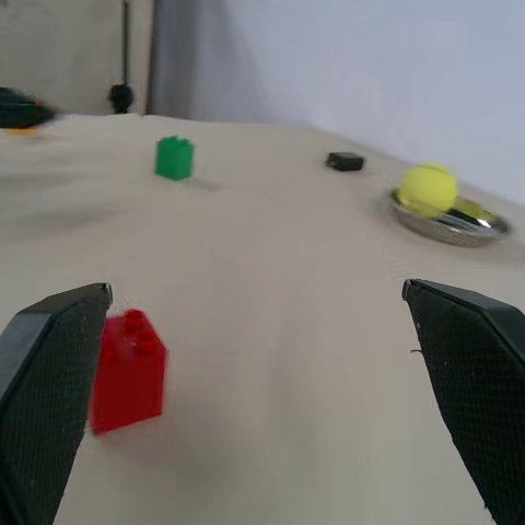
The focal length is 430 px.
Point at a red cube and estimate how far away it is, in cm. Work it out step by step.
Pixel: (128, 391)
Edges: (125, 425), (134, 309)
Span in the image = sqrt((134 - 125)^2 + (425 - 309)^2) = 116 px
Real span ≈ 5.1 cm
Depth = focal length * real span / span in the image = 430 * 5.1 / 116 = 18.9 cm
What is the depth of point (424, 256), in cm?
41.5
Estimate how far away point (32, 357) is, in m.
0.07
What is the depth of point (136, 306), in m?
0.27
